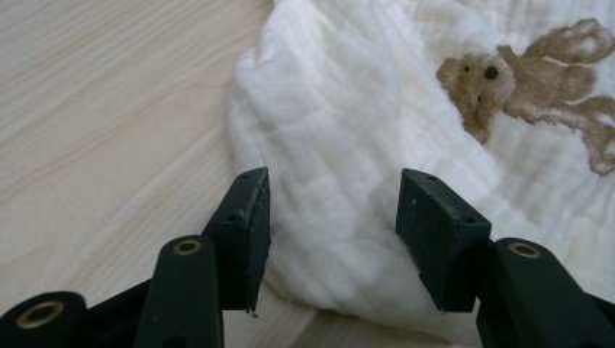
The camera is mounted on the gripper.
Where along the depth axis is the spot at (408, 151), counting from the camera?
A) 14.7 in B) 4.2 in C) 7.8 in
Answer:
B) 4.2 in
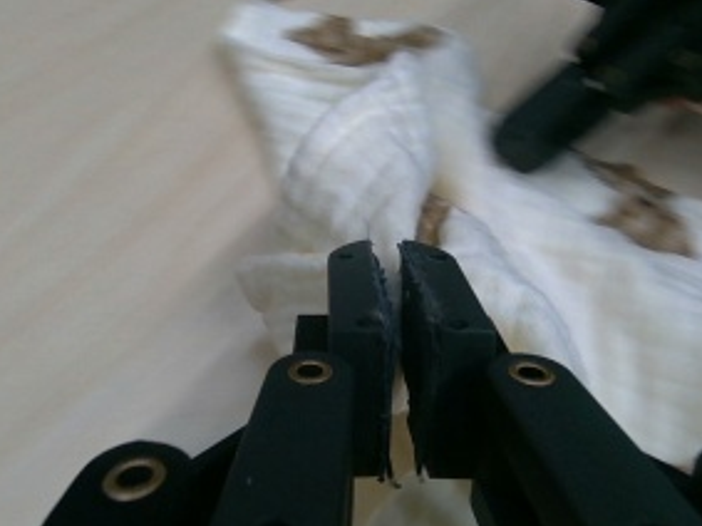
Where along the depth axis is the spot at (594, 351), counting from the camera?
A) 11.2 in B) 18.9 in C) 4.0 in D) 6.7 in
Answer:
D) 6.7 in
